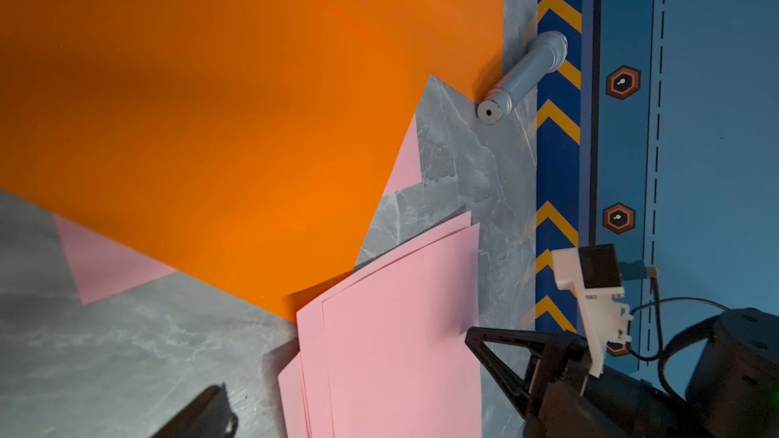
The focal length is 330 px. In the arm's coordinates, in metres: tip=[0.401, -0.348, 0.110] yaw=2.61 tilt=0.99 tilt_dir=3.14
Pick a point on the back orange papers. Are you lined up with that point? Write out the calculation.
Back orange papers: pixel (234, 103)
Going straight down, the gripper lands at: (232, 331)
Offset right in the image ≈ 0.002 m
Offset up in the image ≈ 0.095 m
Image right, in the arm's axes = (cos(yaw), sin(yaw)) = (cos(2.61), sin(2.61)) = (-0.862, 0.507)
Image up, in the arm's axes = (-sin(yaw), cos(yaw)) = (-0.507, -0.862)
Move = offset right × image right + offset up × image up = 0.002 × (-0.862, 0.507) + 0.095 × (-0.507, -0.862) = (-0.050, -0.081) m
Target = tip + move = (0.401, -0.348) + (-0.050, -0.081) = (0.351, -0.429) m
Length of the move = √((-0.050)² + (-0.081)²) = 0.095 m
Lined up (within 0.02 m)? 0.095 ≥ 0.02, so no
